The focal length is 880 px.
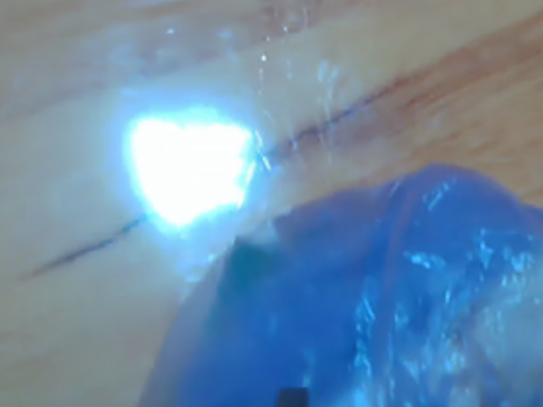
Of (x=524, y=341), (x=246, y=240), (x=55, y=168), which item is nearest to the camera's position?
(x=524, y=341)

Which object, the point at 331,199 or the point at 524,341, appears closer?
the point at 524,341

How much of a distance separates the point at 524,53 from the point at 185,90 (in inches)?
5.34

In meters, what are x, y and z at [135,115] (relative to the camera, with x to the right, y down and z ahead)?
(-0.053, -0.034, 0.342)

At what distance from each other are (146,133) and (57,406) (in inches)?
4.22

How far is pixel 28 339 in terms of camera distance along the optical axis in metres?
0.33

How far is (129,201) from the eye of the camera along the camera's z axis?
0.34 metres

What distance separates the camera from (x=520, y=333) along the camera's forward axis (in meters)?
0.23

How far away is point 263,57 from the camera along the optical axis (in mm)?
346

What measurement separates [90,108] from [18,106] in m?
0.03

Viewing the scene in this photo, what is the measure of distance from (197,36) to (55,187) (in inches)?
3.16

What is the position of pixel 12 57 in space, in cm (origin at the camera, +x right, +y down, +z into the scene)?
(-10.0, -5.6, 34.4)

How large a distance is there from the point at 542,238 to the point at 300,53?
14.0cm

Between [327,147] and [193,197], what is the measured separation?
56 millimetres

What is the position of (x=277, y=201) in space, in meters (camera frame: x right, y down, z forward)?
(0.002, -0.001, 0.340)

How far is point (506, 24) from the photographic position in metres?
0.35

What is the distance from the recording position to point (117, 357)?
333mm

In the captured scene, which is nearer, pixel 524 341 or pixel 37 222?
pixel 524 341

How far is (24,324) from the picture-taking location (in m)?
0.33

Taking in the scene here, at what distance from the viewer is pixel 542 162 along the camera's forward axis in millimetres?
344

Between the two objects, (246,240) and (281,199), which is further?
(281,199)

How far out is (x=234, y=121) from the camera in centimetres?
34.3

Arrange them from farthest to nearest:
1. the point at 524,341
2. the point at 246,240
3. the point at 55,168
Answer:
the point at 55,168 → the point at 246,240 → the point at 524,341
